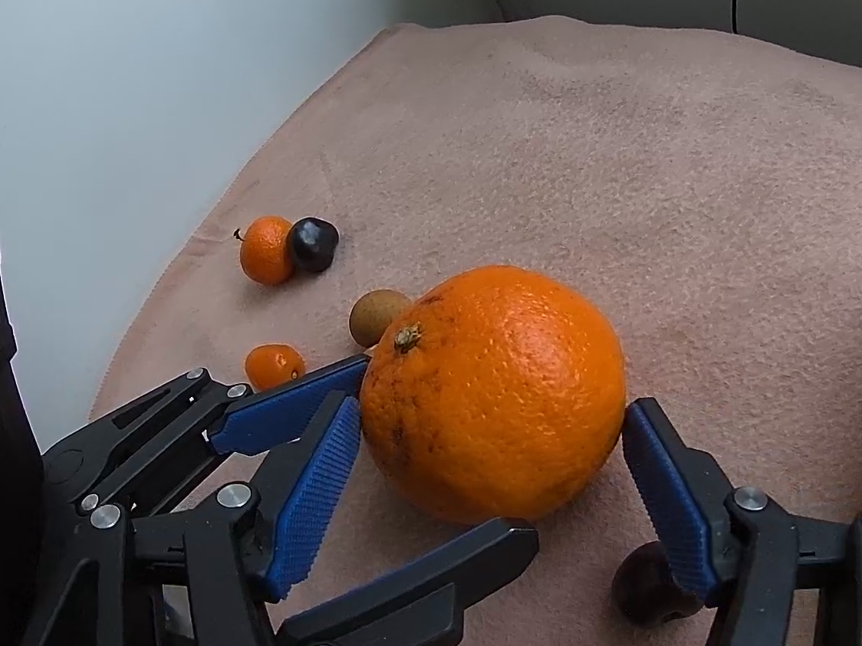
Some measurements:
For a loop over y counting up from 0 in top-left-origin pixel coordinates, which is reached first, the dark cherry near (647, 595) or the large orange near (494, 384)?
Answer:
the large orange
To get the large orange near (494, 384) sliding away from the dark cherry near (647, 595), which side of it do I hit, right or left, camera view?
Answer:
right
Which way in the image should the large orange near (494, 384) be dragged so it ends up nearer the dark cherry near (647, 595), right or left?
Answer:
right
